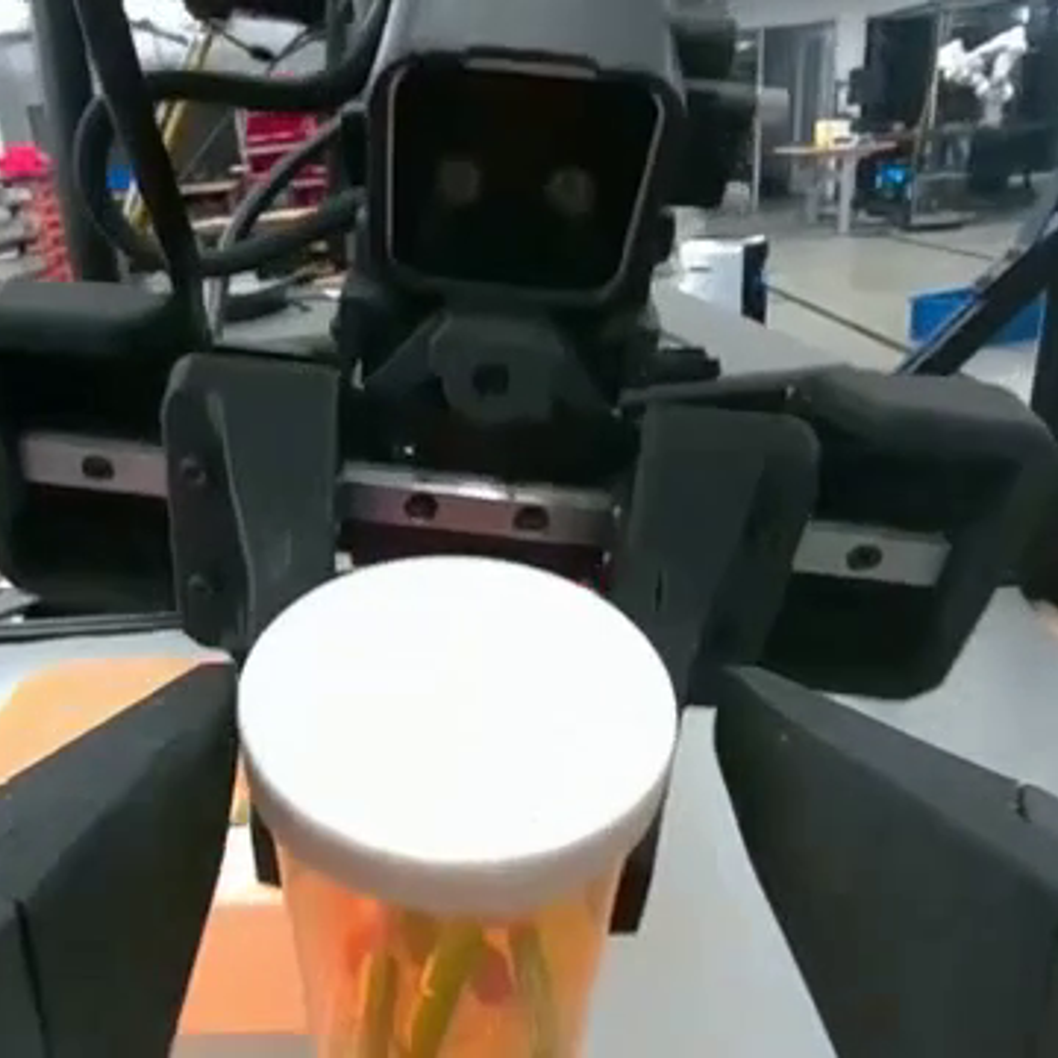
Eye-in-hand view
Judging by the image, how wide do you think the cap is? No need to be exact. Just about 0.04 metres.
